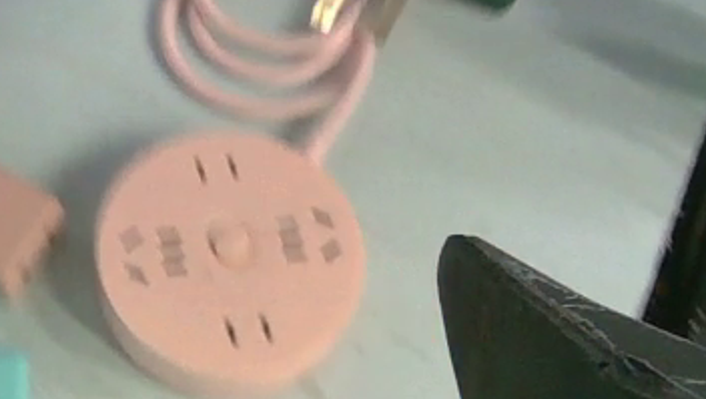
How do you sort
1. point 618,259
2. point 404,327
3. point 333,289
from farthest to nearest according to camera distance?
point 618,259, point 404,327, point 333,289

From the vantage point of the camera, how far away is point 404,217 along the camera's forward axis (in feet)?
1.243

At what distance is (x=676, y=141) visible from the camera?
0.435 metres

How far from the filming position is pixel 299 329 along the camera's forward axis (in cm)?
31.2

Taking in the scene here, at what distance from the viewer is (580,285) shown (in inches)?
15.20

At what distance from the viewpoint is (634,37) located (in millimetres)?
461

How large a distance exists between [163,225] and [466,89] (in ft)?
0.562

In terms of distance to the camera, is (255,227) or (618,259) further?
(618,259)

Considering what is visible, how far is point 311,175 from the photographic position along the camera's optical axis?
34.3cm

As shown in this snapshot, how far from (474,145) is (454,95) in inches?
1.07

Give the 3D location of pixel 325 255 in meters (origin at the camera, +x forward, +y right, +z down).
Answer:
(0.329, -0.012, 0.021)

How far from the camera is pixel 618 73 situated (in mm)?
447

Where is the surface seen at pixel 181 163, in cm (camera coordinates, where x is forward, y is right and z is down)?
(33.1, -6.7, -1.4)

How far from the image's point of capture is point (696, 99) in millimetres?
451

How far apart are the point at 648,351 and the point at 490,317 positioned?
0.033 m

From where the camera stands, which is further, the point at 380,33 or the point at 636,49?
the point at 636,49

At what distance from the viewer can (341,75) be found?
0.398 m

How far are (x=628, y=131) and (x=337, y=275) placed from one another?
18.0cm

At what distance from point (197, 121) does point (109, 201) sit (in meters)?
0.072

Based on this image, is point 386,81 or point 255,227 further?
point 386,81

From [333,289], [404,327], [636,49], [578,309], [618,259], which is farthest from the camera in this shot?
[636,49]

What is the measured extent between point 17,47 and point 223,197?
12.9cm

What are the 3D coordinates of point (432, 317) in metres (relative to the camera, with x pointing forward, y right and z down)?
(0.361, 0.030, 0.047)
